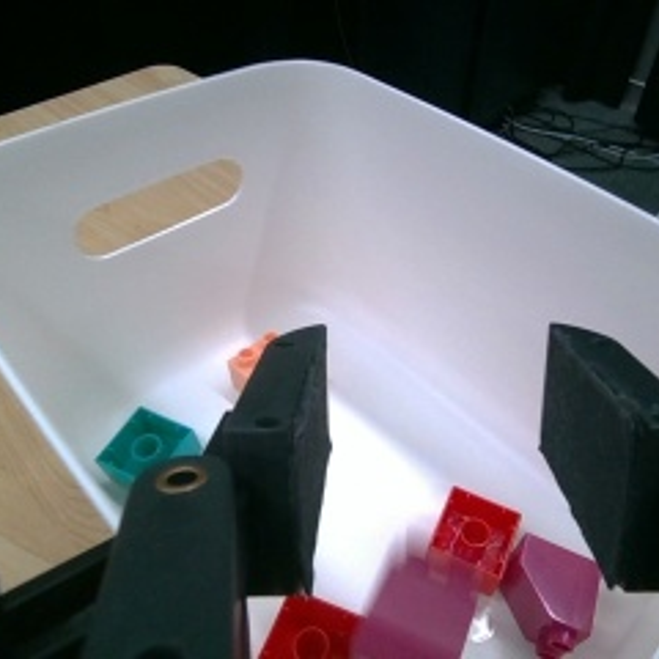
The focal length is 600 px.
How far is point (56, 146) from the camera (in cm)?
21.9
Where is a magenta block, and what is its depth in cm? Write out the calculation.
Pixel: (550, 583)
Edge pixels: (504, 582), (591, 617)
Apparent size = √((591 - 504)² + (617 - 582)²) = 94 px
Actual size ≈ 3.5 cm
Distance from the camera = focal length · actual size / apparent size = 600 · 3.5 / 94 = 22.3 cm
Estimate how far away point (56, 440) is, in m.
0.126
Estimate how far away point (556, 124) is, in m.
1.901
